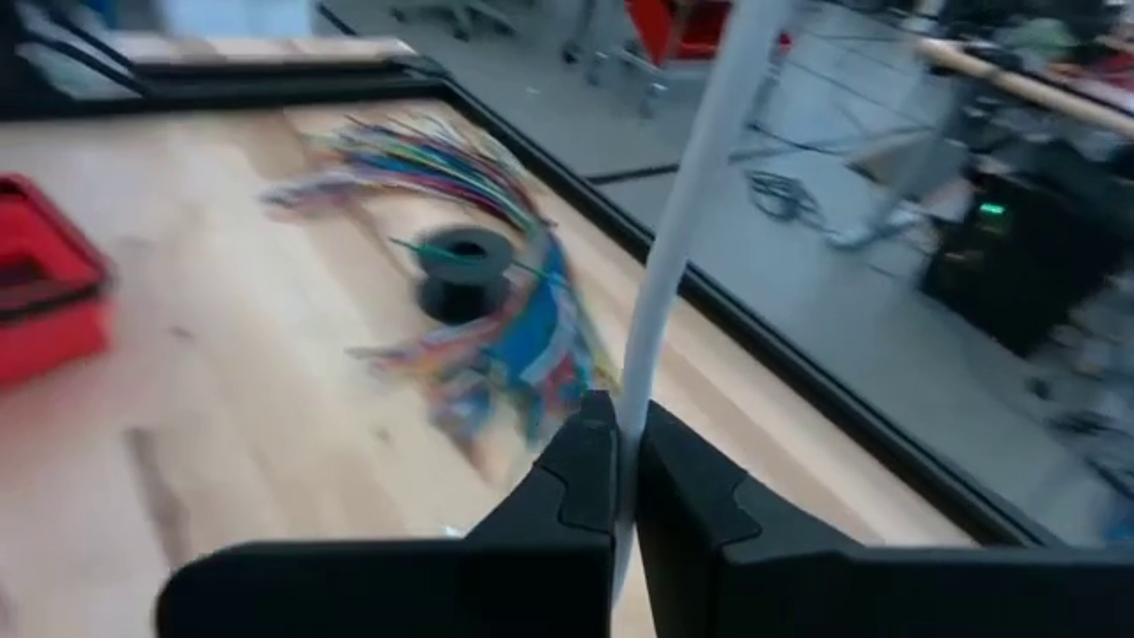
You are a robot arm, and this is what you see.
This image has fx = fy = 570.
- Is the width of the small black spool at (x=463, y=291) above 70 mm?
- Nope.
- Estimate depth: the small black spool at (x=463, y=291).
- Estimated at 368 mm.
